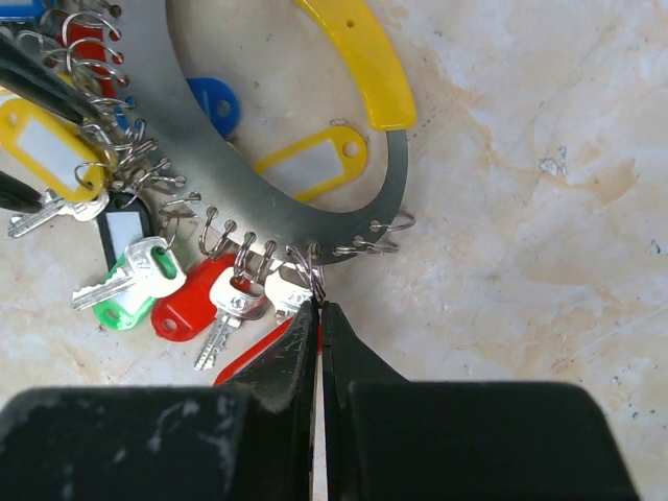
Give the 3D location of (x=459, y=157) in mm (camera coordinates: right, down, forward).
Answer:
(50, -38, 162)

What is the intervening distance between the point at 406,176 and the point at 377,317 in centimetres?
6.1

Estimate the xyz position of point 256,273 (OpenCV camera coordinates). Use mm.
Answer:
(-32, 8, 170)

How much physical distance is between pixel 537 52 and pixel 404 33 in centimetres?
5.1

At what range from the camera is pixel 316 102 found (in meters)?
0.16

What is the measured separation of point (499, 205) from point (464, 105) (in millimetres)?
42

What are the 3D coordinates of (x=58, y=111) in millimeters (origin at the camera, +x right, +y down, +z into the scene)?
(-56, -29, 83)

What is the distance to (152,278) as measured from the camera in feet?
0.54

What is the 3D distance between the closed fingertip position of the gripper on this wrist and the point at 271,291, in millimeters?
24

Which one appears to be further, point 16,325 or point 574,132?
point 16,325

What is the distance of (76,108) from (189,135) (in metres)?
0.07

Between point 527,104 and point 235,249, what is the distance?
0.425 ft

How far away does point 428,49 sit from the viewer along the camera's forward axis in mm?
154

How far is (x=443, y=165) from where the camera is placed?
0.16 m

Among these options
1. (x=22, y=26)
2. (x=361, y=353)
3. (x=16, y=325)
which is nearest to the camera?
(x=361, y=353)

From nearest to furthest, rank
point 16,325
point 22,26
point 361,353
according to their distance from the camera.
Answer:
point 361,353 < point 22,26 < point 16,325

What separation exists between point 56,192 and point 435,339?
167 mm

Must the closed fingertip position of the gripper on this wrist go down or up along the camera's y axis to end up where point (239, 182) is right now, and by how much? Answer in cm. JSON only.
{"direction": "up", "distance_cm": 4.8}

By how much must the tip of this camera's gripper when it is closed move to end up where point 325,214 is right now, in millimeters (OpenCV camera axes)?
(0, -36, 13)

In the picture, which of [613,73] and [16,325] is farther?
[16,325]

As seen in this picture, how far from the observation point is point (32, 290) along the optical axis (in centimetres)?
17.7

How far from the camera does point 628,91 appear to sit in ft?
0.51

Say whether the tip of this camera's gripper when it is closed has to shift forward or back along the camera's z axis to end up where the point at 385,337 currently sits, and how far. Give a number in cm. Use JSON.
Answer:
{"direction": "forward", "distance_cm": 3.0}

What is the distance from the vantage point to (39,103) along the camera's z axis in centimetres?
8.1

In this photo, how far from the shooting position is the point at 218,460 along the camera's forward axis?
1.18 inches

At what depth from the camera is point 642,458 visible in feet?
0.62

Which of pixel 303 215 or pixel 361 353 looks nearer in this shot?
pixel 361 353
